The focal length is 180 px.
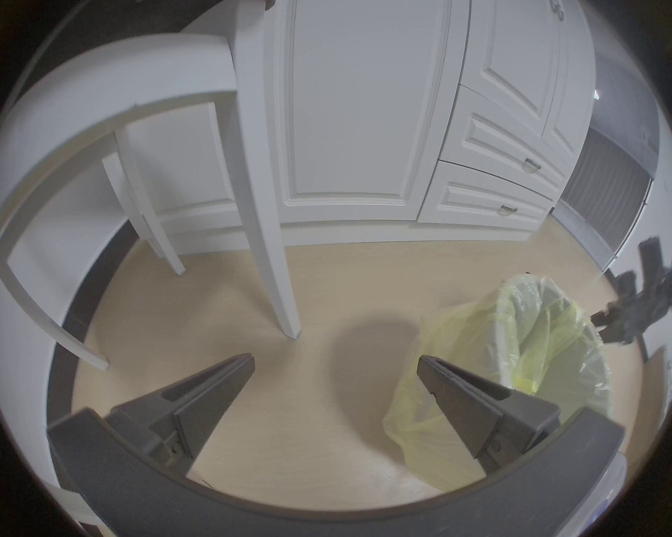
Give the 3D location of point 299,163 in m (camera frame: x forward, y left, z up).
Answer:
(0.329, 0.073, 0.212)

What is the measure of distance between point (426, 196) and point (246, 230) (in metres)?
0.448

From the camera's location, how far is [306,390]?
0.263 m

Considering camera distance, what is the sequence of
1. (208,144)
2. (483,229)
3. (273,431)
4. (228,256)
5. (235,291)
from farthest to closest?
(483,229), (228,256), (235,291), (208,144), (273,431)

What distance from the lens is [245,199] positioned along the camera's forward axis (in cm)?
12.6

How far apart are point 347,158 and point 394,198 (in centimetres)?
16.0

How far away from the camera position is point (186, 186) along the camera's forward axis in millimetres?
303

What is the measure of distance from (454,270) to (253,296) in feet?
1.793

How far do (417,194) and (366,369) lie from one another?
0.419 m

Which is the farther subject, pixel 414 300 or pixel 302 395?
pixel 414 300

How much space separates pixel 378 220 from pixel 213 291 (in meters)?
0.455

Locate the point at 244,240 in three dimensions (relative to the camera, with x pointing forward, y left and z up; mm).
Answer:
(452, 243, 77)

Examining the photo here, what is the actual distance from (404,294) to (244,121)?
423mm

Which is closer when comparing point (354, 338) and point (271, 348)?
point (271, 348)

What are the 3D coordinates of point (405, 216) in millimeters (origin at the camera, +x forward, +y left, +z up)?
(466, -189, 145)

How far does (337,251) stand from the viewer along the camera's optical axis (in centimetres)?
49.7

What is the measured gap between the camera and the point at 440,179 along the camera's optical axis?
1.275 feet

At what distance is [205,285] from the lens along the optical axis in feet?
1.265

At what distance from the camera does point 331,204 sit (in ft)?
1.345

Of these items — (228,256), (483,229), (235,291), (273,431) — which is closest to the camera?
(273,431)

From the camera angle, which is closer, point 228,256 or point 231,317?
point 231,317

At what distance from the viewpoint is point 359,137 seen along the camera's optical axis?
1.001 feet

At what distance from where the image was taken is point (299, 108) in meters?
0.250
